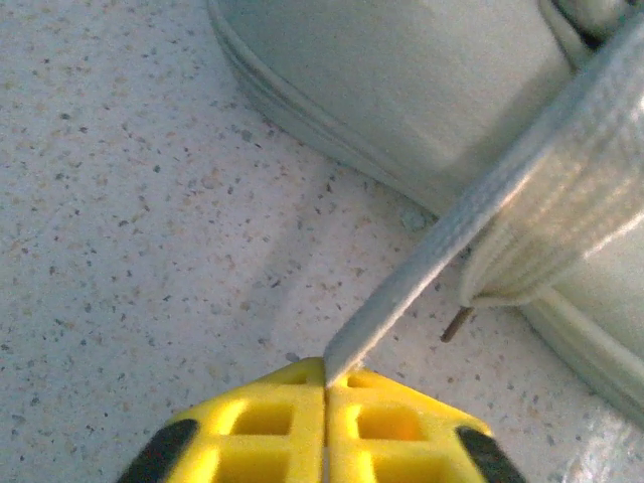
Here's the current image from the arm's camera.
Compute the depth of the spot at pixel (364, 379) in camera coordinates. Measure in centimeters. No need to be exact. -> I'd estimate 8 centimetres.
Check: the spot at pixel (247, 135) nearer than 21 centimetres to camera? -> Yes.
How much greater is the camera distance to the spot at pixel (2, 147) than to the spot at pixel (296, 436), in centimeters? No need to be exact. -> About 11 centimetres.
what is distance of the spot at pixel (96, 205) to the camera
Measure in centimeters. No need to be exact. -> It's roughly 16 centimetres from the lens.
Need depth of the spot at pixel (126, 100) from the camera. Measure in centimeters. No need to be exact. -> Roughly 16 centimetres.
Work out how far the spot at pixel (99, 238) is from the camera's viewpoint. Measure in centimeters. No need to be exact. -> 16 centimetres from the camera.
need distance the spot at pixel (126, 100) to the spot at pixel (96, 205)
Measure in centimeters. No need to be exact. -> My estimate is 5 centimetres.
